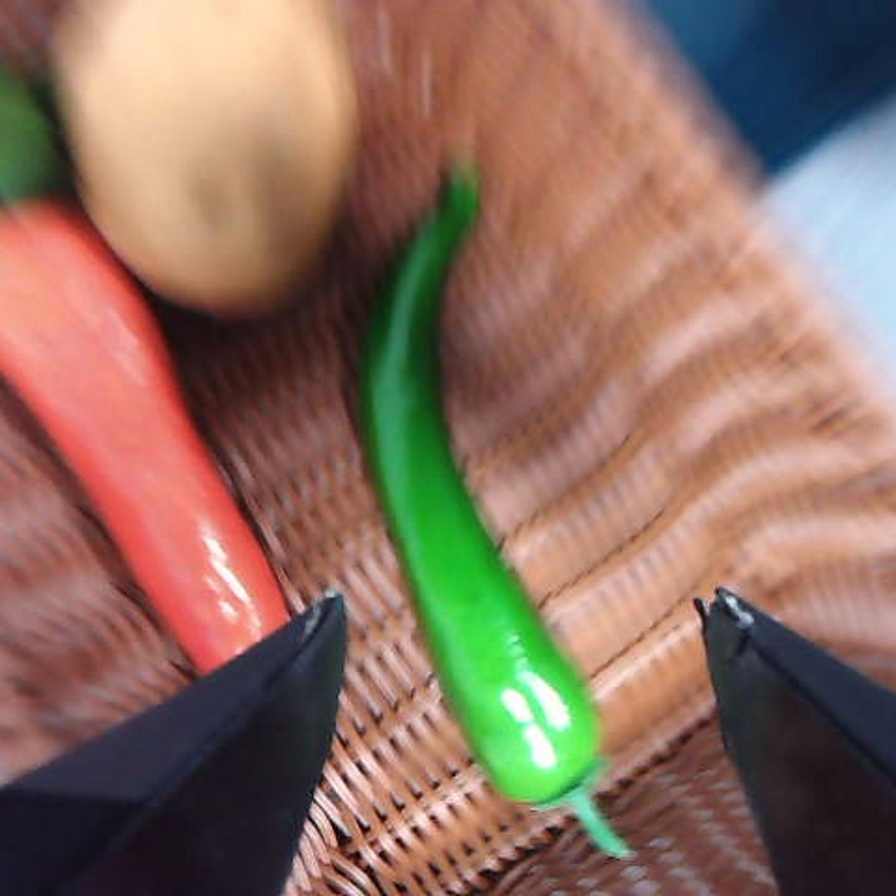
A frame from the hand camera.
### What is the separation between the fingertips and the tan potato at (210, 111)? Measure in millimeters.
around 133mm

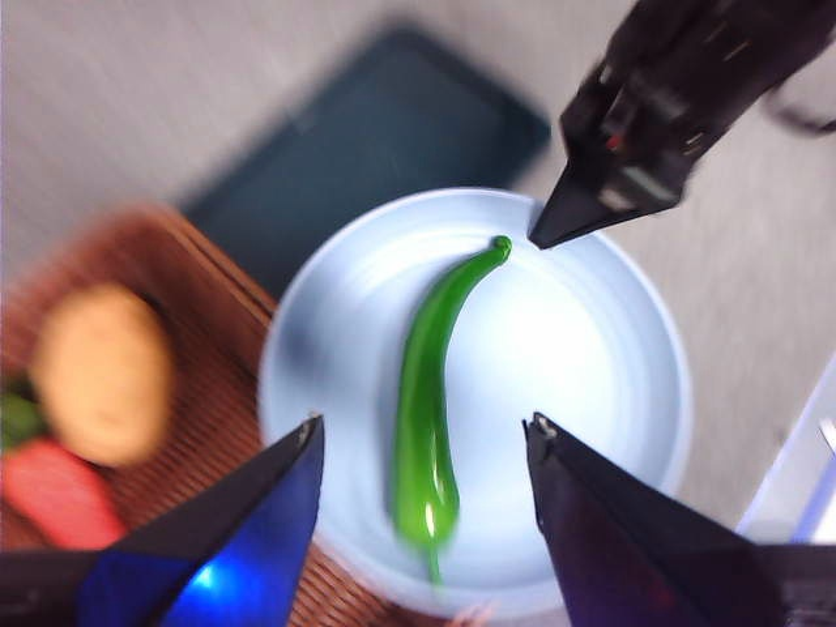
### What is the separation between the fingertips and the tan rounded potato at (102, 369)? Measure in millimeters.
around 237mm

